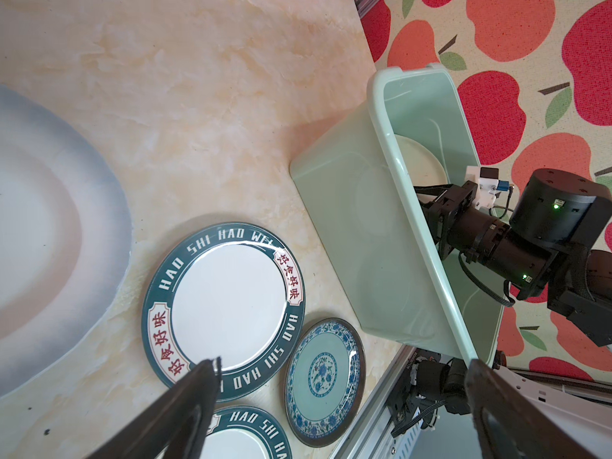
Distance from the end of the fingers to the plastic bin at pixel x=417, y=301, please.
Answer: My estimate: 25.0 cm.
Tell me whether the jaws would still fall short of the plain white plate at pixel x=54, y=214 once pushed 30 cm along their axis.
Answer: No.
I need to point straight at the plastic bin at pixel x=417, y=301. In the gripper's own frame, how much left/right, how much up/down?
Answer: It's 9.4 cm to the right and 13.9 cm down in the gripper's frame.
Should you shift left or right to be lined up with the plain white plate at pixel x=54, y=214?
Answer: That's left.
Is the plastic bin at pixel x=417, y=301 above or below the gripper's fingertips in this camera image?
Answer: The plastic bin at pixel x=417, y=301 appears above the gripper's fingertips in the camera image.
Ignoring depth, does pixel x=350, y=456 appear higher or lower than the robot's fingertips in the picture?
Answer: Pixel x=350, y=456 is lower in the picture.
